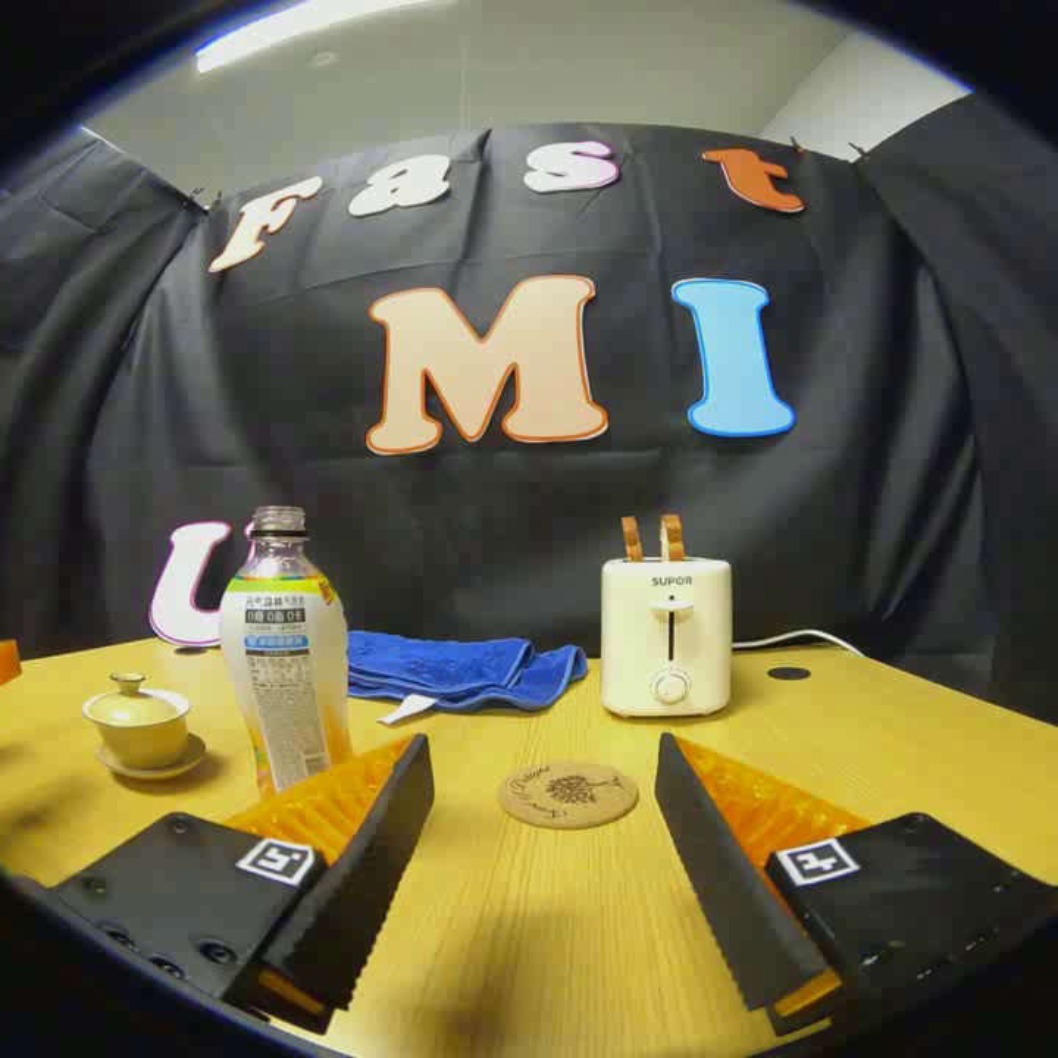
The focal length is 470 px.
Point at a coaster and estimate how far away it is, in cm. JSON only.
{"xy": [569, 794], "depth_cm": 29.6}
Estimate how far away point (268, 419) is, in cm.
80.5
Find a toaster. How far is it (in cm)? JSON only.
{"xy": [666, 635], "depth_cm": 42.9}
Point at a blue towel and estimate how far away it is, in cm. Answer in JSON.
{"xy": [457, 667], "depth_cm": 57.1}
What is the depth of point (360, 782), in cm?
10.2
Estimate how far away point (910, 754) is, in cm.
27.0
